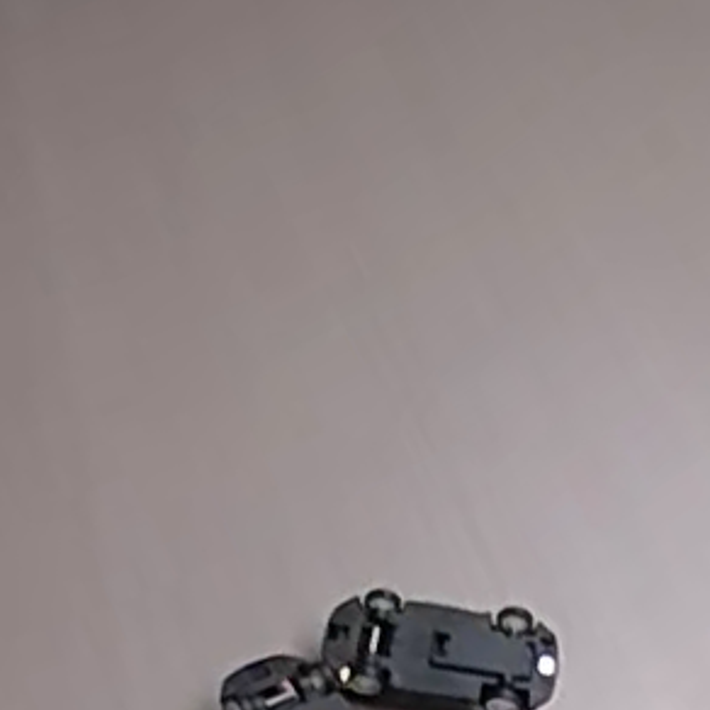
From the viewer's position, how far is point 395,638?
1.273 ft

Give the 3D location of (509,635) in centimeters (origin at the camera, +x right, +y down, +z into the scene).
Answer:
(4.4, 8.0, 38.7)

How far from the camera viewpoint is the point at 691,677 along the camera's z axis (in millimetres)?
409

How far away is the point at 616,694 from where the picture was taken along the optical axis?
0.398 m

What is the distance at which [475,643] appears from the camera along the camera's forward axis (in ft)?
1.265

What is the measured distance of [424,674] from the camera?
1.245ft

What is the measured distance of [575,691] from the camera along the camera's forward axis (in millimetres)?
391

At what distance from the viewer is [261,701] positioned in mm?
367

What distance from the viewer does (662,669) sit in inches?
16.09

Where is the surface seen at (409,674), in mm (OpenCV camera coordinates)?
(15, 90, 379)

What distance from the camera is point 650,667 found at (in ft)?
1.341

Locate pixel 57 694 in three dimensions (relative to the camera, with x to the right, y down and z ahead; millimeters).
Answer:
(-83, 95, 384)
